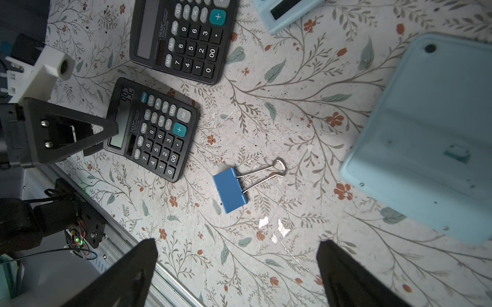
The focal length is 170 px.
[request] How should the gripper move sideways to line up with the light blue calculator at [279, 13]: to the left or to the right?
[reply] Right.
[request] The light blue calculator at [279, 13] stays put while the black calculator at [157, 120] is moved to it. Is that move closer to the camera or farther from the camera?
[reply] Closer.
[request] In terms of the image's left and right, which way does the light blue calculator at [279, 13] go to reach the black calculator at [157, 120]?
[reply] Left.
